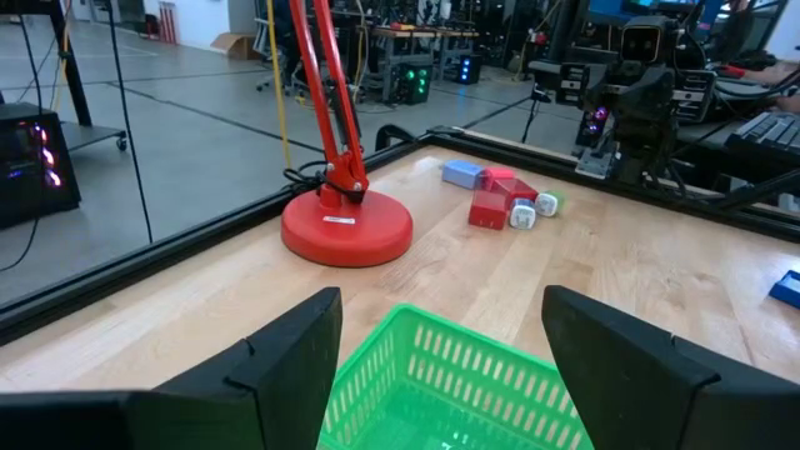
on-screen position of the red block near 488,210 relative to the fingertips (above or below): above
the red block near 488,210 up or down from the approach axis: down
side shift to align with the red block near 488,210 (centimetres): right: 9.4
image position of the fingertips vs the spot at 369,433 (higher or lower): higher
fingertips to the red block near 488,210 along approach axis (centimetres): 38.6
